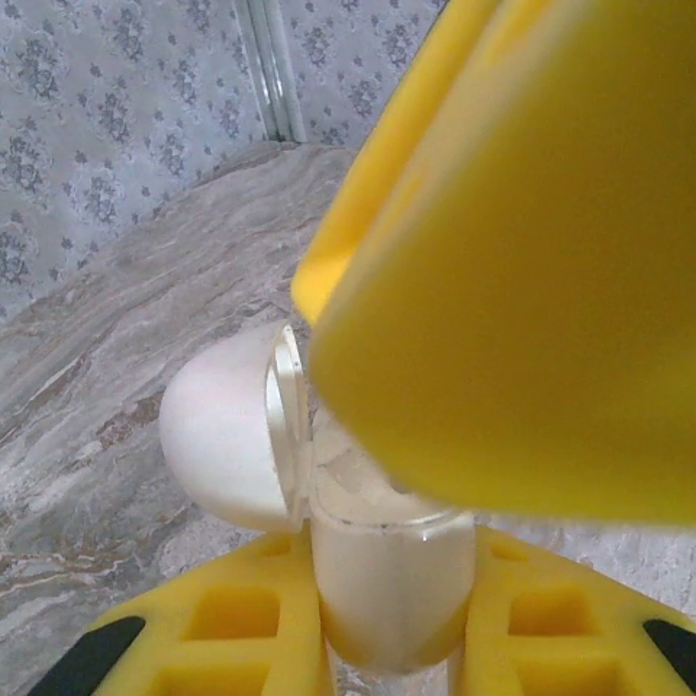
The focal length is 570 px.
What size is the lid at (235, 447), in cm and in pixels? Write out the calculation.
Physical size ≈ 2.4 cm
Endpoints: (227, 339), (242, 526)
Apparent size = sqrt((242 - 227)^2 + (526 - 339)^2) = 188 px
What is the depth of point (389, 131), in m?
0.083
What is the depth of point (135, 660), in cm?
5.5
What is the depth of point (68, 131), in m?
0.549
